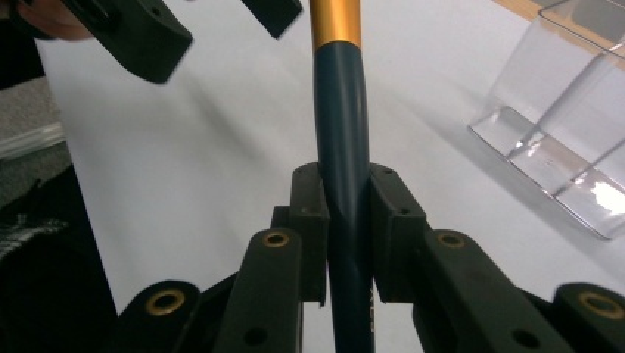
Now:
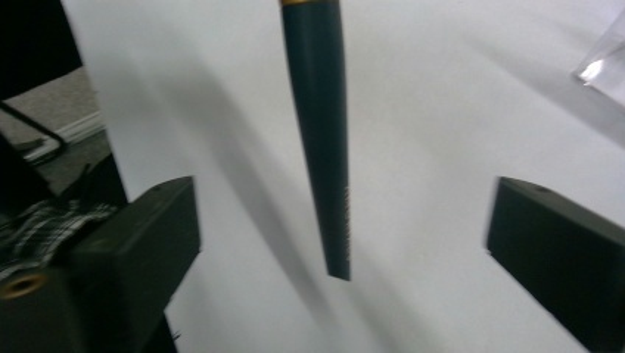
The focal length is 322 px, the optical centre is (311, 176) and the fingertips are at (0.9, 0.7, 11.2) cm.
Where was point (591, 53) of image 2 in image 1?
[481, 111]
